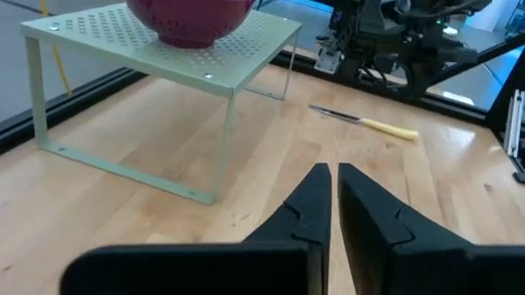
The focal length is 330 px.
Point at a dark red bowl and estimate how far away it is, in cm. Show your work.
Location: (183, 15)
Edge pixels: (127, 4), (241, 24)
Size in the image = √((241 − 127)² + (24 − 4)²) = 116 px
Physical size ≈ 11.2 cm
Depth = focal length × physical size / size in the image = 330 × 11.2 / 116 = 31.9 cm
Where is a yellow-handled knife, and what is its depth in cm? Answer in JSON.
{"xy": [380, 124], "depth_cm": 62.6}
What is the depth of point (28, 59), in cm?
33.7
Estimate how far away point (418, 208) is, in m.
0.453
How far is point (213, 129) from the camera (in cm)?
50.1
